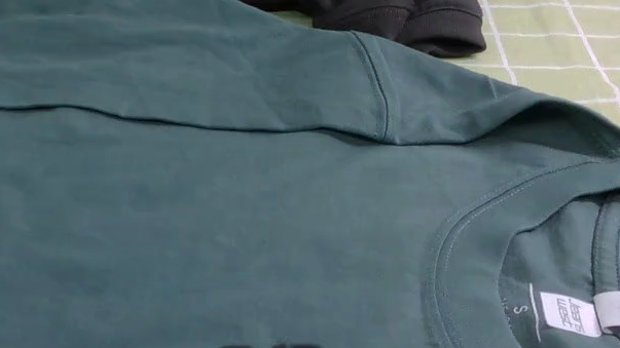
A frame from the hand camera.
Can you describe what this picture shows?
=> A dark green shirt is laid out with its neckline at the lower right, and a dark piece of fabric lies behind it on a light green surface with white lines.
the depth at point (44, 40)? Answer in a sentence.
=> It's about 0.480 m away.
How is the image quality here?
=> The image is evenly lit and fairly clear, though a little soft.
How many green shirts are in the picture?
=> One shirt
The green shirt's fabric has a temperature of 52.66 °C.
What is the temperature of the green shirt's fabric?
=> The fabric's temperature is 52.66 °C.
